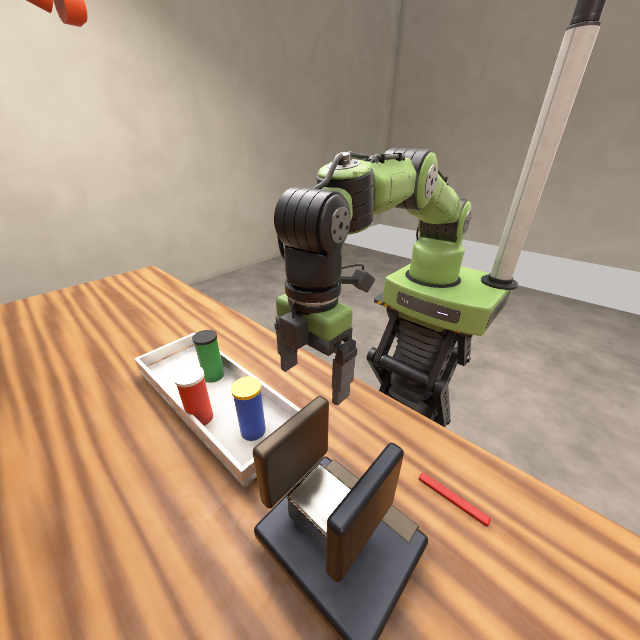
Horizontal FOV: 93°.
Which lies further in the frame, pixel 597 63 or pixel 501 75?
pixel 501 75

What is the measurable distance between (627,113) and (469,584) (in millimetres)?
5014

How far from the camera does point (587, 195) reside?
3759 mm

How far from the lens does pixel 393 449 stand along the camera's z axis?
399 millimetres

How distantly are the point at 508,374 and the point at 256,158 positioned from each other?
10.833 ft

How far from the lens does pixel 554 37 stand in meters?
3.448

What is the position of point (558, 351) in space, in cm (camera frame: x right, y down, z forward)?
(182.2, 24.1, 229.8)

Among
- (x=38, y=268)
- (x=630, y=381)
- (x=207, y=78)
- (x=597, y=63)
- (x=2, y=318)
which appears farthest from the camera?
(x=597, y=63)

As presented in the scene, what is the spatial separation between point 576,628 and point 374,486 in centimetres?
37.1

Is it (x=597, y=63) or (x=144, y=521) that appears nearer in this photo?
(x=144, y=521)

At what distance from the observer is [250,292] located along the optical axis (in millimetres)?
3190

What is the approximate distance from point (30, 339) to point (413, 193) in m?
1.278

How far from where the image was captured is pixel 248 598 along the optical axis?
441mm

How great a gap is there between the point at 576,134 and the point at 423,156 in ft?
15.606

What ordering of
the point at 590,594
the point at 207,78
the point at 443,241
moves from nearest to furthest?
1. the point at 590,594
2. the point at 443,241
3. the point at 207,78

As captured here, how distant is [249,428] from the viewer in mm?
632

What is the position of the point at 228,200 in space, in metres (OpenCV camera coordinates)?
(-1.022, -1.335, 3.361)

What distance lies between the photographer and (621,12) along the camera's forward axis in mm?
3082

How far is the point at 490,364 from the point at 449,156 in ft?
12.517

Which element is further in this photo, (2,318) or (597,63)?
(597,63)

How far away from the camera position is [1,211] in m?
2.118

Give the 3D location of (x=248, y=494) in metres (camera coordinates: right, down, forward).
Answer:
(-0.136, 0.331, 0.571)

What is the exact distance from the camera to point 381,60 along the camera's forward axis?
4.392 m
